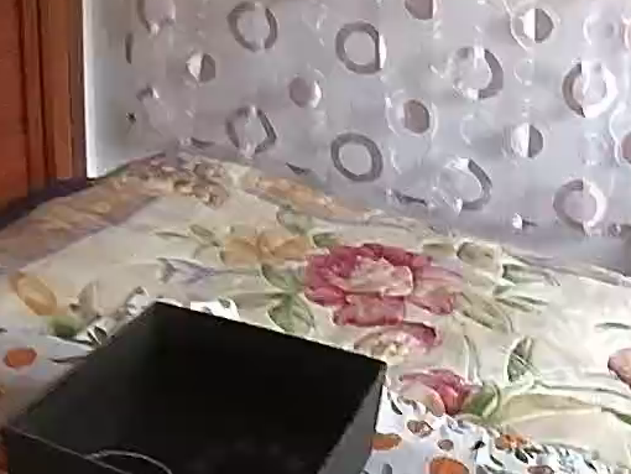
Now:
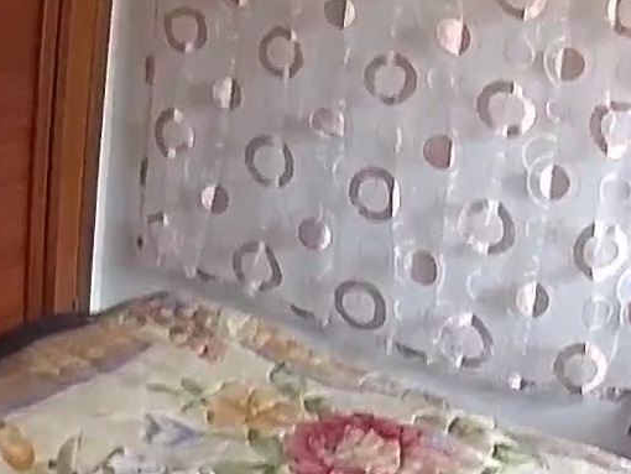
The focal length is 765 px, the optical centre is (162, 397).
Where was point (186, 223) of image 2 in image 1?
[176, 94]
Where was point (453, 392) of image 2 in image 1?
[457, 230]
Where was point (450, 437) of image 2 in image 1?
[460, 261]
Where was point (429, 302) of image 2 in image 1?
[425, 150]
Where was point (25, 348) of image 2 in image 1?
[33, 211]
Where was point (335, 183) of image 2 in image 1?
[321, 41]
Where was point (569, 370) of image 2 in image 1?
[569, 207]
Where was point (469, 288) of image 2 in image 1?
[463, 134]
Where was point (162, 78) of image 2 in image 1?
out of view
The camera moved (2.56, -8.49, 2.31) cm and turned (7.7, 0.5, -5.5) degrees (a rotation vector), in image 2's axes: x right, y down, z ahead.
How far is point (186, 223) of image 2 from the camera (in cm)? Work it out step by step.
Match in image 1: (176, 94)
Lens distortion: too large to triangulate
Depth by eye ~ 234.1 cm
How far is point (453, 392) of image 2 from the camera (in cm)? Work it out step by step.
Match in image 1: (457, 230)
Lens distortion: too large to triangulate
Depth by eye ~ 207.6 cm
